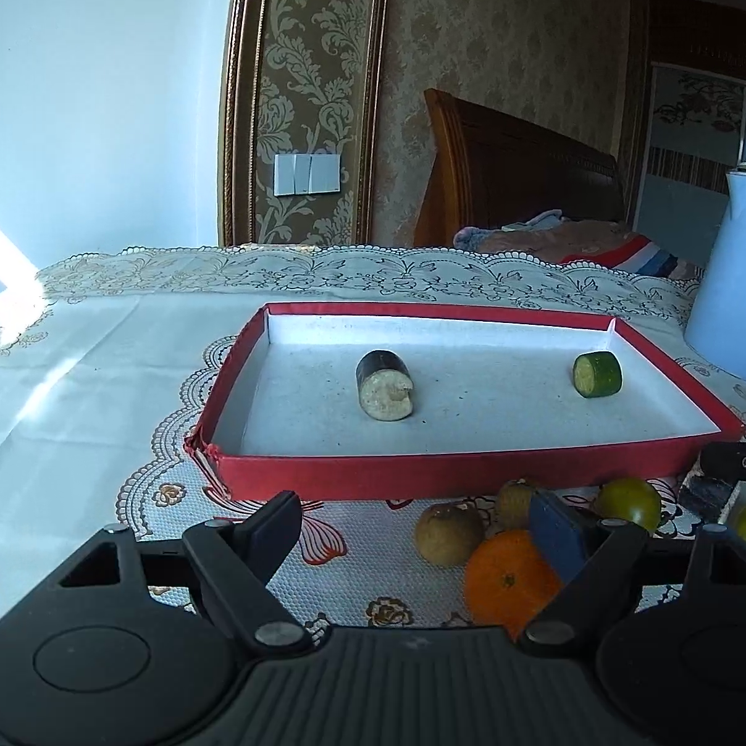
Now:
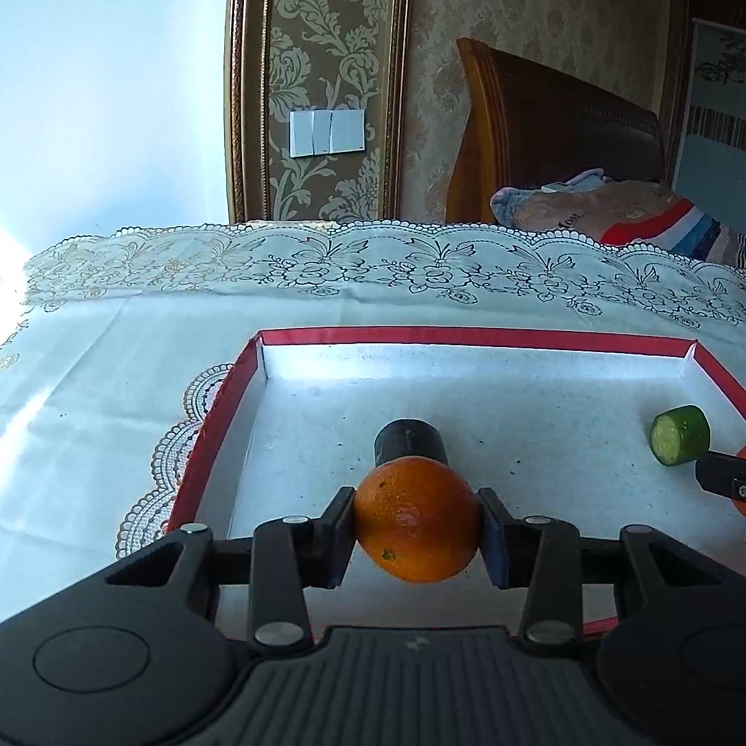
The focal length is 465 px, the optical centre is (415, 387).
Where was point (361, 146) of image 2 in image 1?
[336, 188]
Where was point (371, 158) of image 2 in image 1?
[345, 199]
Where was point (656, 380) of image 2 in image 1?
[583, 348]
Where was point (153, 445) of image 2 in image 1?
[180, 382]
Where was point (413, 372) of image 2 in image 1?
[385, 339]
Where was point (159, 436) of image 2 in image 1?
[183, 377]
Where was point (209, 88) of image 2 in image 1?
[206, 129]
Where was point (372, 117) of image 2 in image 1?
[347, 161]
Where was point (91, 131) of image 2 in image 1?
[99, 161]
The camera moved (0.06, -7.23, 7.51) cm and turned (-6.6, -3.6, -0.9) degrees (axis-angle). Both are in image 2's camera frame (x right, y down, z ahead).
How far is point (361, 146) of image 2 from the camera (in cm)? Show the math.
Match in image 1: (336, 188)
Lens distortion: too large to triangulate
Depth by eye ~ 85.5 cm
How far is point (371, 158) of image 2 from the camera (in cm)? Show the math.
Match in image 1: (345, 199)
Lens distortion: too large to triangulate
Depth by eye ~ 89.5 cm
